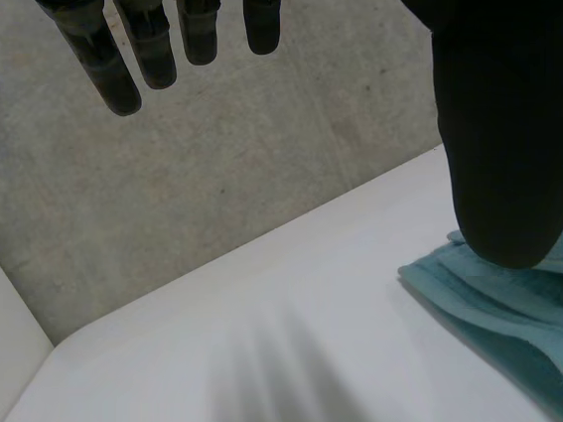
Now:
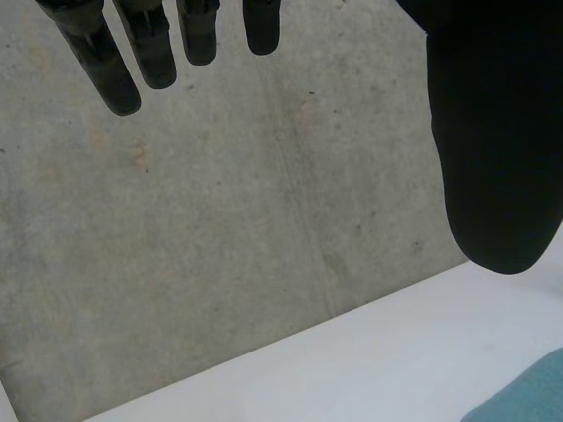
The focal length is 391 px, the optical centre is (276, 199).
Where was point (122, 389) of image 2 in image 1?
[136, 283]
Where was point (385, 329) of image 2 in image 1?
[407, 183]
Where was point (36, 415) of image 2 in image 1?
[54, 314]
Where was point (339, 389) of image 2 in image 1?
[359, 236]
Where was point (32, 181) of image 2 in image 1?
[0, 66]
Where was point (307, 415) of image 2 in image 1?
[325, 262]
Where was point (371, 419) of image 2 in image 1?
[396, 247]
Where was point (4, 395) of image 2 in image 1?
[16, 294]
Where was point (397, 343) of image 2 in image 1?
[421, 189]
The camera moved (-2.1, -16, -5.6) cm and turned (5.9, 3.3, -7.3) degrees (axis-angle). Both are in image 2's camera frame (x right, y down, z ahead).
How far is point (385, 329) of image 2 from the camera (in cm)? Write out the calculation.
In image 1: (407, 183)
Lens distortion: small
With the camera's turn undone = (407, 183) rotated by (-5.9, -3.3, 7.3) degrees = (381, 238)
Disparity in y = 238 − 329 = -91 px
Pixels from centre = 238 − 199 = 39 px
Depth = (focal length × move down − pixels from centre × move ahead) / disparity = (391 × (-16) − 39 × (-5.6)) / (-91) = (-6256 − (-218.4)) / (-91) = -6037.6 / (-91) = 66.3 cm
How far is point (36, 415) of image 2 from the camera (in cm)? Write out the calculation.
In image 1: (54, 314)
Lens distortion: small
With the camera's turn undone = (54, 314) rotated by (-5.9, -3.3, 7.3) degrees = (-2, 331)
Disparity in y = 331 − 415 = -84 px
Pixels from centre = 331 − 199 = 132 px
Depth = (focal length × move down − pixels from centre × move ahead) / disparity = (391 × (-16) − 132 × (-5.6)) / (-84) = (-6256 − (-739.2)) / (-84) = -5516.8 / (-84) = 65.7 cm
